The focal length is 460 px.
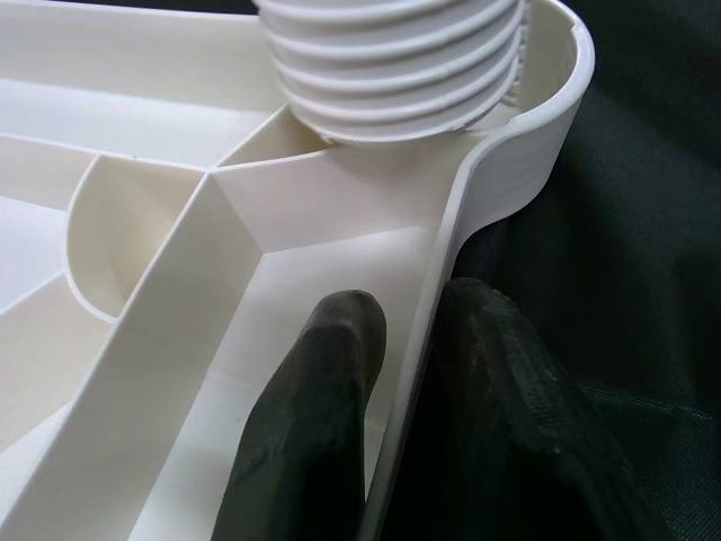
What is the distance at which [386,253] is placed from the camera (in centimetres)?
13.5

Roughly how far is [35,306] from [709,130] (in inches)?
7.48

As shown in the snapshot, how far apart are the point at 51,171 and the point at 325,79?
4.92 inches

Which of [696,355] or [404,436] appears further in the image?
[696,355]

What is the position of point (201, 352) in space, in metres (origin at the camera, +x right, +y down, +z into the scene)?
(-0.043, 0.023, 0.125)

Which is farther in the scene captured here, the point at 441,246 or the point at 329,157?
the point at 329,157

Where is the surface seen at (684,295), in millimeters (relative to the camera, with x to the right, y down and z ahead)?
(76, 6, 106)

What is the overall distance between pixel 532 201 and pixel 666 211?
1.31 inches

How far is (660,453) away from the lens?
90mm

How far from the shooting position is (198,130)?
176 millimetres

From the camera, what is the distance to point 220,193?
0.124 metres

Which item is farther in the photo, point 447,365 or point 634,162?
point 634,162

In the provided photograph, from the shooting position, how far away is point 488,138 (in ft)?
0.303

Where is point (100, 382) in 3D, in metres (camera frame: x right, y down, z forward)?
(-0.054, 0.024, 0.095)

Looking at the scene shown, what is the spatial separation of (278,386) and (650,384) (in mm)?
77

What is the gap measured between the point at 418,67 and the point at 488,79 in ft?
0.055

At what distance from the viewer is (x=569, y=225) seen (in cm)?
12.2

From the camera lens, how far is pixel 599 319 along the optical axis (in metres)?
0.102

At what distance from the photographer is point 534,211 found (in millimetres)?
126

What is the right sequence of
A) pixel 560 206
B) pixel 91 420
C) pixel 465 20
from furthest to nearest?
pixel 560 206
pixel 91 420
pixel 465 20

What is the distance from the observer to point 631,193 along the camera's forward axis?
12.2 cm

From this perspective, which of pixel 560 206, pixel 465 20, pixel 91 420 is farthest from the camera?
pixel 560 206

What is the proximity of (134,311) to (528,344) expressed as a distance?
0.083m
